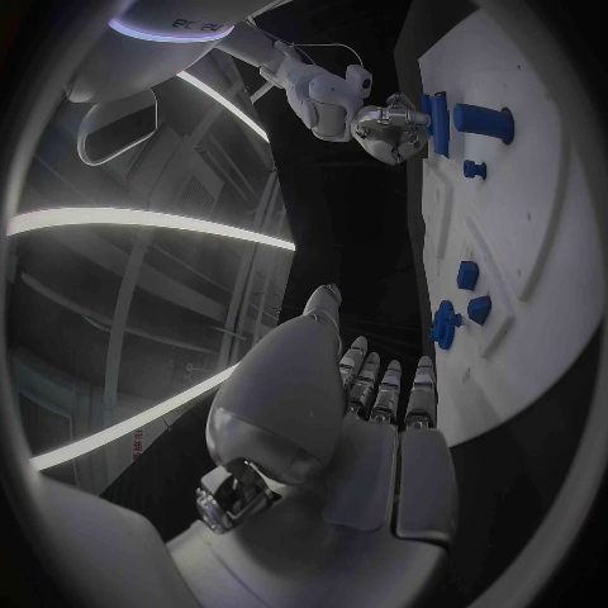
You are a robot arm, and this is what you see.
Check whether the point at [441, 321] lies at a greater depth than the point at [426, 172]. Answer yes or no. No.
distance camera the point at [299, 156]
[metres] Seen from the camera, the point at [299, 156] lies at a depth of 1.28 m.
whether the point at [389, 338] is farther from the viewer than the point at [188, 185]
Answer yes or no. No.
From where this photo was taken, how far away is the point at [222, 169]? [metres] The camera is separated from the point at [222, 169] by 2.12 m.
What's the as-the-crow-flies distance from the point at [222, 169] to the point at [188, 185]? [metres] The segment joining the point at [222, 169] and the point at [188, 185] has a length of 0.58 m.
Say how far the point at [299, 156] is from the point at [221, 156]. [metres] From the point at [299, 156] to the point at [221, 156] it is 1.71 m.
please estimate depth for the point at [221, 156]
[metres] The camera is separated from the point at [221, 156] by 2.09 m.
